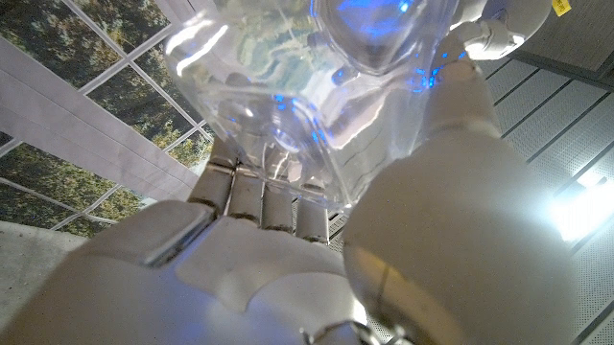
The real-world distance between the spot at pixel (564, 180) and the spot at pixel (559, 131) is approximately 0.317 metres.
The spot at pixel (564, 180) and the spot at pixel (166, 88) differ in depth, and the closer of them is the spot at pixel (166, 88).
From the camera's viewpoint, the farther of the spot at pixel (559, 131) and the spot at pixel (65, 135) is the spot at pixel (559, 131).
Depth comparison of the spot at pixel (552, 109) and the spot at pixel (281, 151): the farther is the spot at pixel (552, 109).
